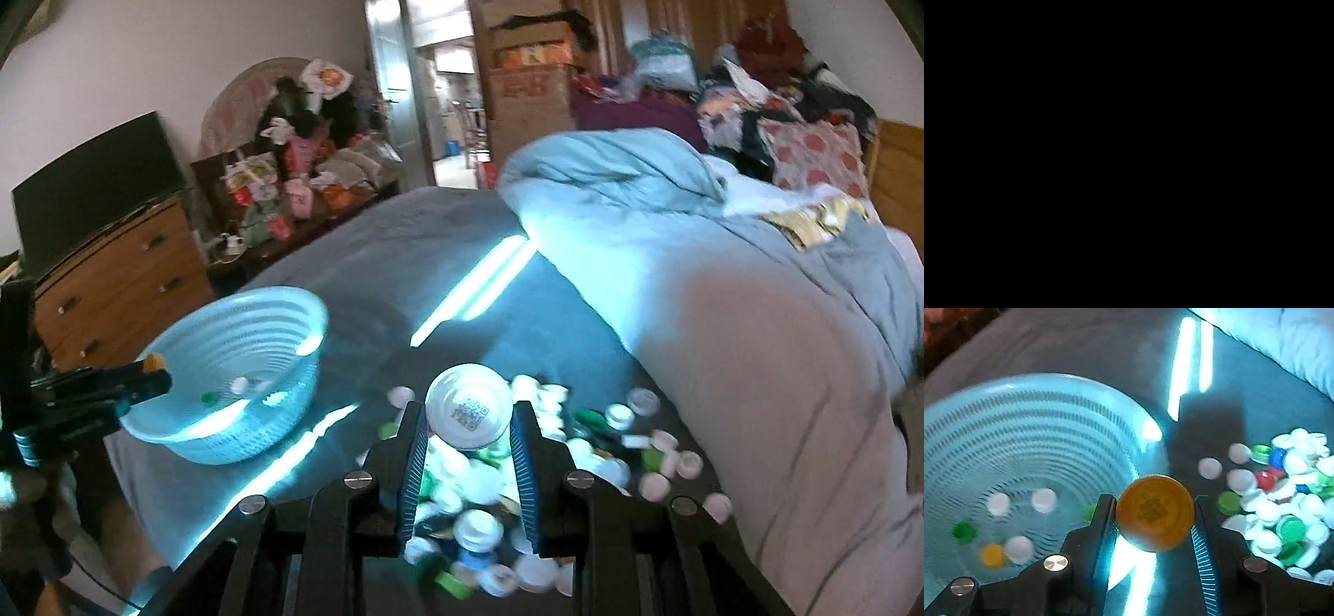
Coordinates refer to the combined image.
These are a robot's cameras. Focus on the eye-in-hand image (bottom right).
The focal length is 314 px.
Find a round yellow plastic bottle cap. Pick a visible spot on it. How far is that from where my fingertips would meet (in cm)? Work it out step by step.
Where the fingertips would meet: at (1151, 504), depth ~ 13.1 cm
Round yellow plastic bottle cap: at (1155, 513), depth ~ 11.0 cm
Ahead = object depth - fingertip depth = 11.0 - 13.1 = -2.1 cm
Right of the fingertips ~ 0.1 cm
Down from the fingertips ~ -0.2 cm
Straight-line distance = sqrt(ahead**2 + right**2 + down**2) = sqrt((-2.1)**2 + 0.1**2 + (-0.2)**2) = 2.1 cm
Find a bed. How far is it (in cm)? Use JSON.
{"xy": [1081, 326], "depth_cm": 81.7}
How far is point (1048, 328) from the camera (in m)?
0.815
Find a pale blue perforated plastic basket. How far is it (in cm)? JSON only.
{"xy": [963, 423], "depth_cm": 37.5}
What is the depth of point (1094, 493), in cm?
36.8
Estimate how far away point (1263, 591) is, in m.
0.068
